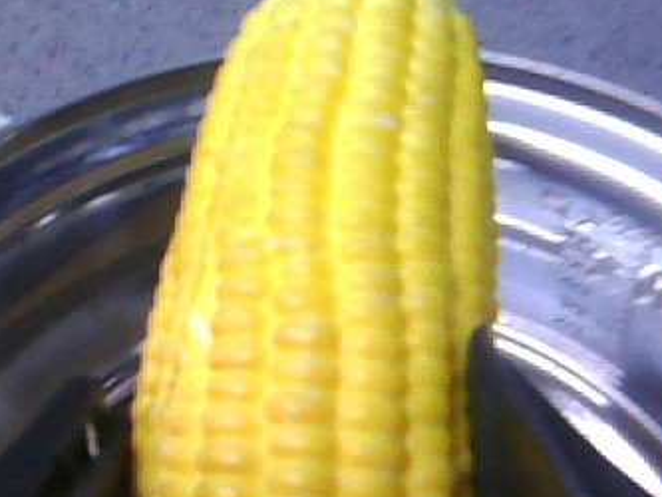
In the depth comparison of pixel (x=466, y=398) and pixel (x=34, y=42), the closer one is pixel (x=466, y=398).
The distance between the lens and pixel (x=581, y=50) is 41.5 centimetres.
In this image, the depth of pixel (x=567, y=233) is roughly 22.4 centimetres.
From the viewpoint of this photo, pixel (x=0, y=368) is 22.1 centimetres away.
